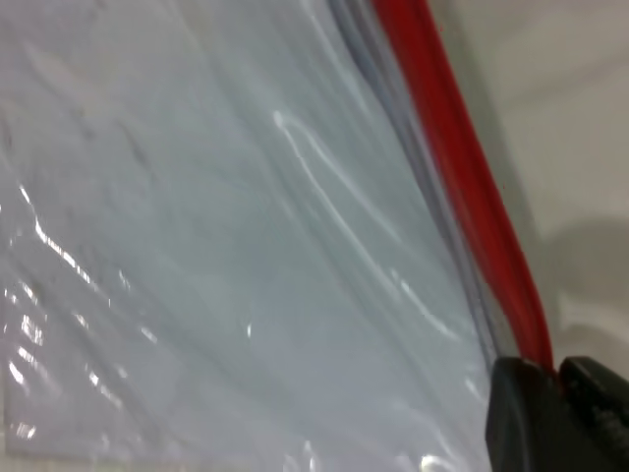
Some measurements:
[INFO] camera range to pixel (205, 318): 8.9 inches.
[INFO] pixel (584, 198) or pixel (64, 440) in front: Pixel (584, 198).
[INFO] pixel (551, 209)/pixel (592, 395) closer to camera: Pixel (592, 395).
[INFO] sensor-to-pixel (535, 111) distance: 7.3 inches.
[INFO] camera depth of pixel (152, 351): 9.3 inches.
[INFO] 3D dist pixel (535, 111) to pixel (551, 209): 1.2 inches.
